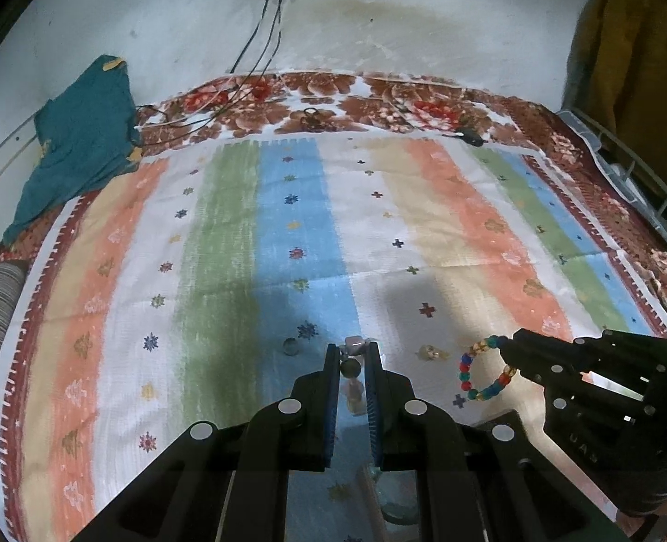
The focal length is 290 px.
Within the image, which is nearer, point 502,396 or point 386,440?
point 386,440

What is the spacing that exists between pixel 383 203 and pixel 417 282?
6.35 inches

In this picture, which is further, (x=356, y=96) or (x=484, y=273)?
(x=356, y=96)

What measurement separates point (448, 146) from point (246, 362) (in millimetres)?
644

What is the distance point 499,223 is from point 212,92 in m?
0.84

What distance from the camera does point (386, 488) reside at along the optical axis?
0.636ft

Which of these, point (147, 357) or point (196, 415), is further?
point (147, 357)

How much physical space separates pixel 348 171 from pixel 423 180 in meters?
0.14

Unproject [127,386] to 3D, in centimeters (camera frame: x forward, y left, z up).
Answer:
(23.9, 23.5, -12.5)

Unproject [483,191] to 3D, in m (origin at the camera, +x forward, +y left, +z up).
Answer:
(0.505, -0.301, 0.166)

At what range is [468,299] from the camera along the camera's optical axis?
0.33 metres

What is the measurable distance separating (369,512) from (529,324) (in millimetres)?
306

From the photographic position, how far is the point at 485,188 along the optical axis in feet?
1.68

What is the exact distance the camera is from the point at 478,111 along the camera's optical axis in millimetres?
714

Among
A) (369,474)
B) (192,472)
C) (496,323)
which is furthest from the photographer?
(496,323)

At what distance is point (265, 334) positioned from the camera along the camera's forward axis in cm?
29.9

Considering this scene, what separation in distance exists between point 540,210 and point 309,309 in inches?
21.32

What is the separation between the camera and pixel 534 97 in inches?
31.16

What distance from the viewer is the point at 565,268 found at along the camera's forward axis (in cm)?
38.8

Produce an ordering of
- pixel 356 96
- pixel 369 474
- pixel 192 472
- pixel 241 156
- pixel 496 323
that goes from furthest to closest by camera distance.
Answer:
pixel 356 96
pixel 241 156
pixel 496 323
pixel 369 474
pixel 192 472

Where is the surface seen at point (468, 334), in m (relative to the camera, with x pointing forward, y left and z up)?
(0.303, -0.158, -0.074)

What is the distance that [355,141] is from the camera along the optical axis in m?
0.59

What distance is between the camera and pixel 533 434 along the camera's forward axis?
0.722 ft
